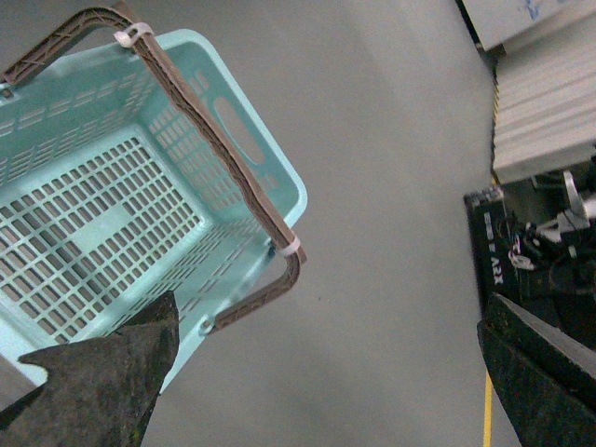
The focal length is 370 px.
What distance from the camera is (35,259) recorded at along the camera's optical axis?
1.399 ft

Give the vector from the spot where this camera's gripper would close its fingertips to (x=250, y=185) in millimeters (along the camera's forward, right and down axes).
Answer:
(204, -47, -56)

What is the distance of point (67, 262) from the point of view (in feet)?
1.476

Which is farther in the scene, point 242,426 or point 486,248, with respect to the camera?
point 486,248

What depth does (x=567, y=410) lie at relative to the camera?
0.074 m

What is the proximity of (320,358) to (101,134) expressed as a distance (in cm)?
52.4

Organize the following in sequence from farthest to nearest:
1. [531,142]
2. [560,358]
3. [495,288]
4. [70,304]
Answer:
1. [531,142]
2. [495,288]
3. [70,304]
4. [560,358]

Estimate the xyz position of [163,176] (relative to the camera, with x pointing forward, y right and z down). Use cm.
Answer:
(57.2, -20.6, -8.0)

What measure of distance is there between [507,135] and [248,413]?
207.8cm

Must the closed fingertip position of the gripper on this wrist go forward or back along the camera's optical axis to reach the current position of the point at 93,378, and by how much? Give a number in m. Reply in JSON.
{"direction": "back", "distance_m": 0.039}

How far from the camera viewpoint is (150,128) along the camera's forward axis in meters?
0.546

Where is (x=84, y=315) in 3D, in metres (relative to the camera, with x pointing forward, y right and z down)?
(0.450, -0.260, 0.106)

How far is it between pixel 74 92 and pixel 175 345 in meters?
0.343

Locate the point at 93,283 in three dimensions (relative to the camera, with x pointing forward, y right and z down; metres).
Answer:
(0.466, -0.257, 0.070)

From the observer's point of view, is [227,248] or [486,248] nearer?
[227,248]

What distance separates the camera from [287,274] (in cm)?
34.7

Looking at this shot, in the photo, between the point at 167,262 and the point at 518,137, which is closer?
the point at 167,262

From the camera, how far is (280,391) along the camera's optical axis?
0.617 metres

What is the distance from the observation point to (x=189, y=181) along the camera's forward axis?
1.916 ft

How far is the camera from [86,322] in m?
0.448

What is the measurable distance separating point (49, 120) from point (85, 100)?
0.128ft

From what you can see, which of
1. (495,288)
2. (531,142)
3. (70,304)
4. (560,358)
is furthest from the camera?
(531,142)

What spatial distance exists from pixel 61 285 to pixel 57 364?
0.453 meters

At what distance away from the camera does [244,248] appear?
484mm

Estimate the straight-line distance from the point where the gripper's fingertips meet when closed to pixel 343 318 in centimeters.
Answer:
70.2

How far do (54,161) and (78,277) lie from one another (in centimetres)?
14.7

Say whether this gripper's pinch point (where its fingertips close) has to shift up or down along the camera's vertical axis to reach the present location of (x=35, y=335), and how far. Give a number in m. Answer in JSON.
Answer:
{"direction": "down", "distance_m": 0.098}
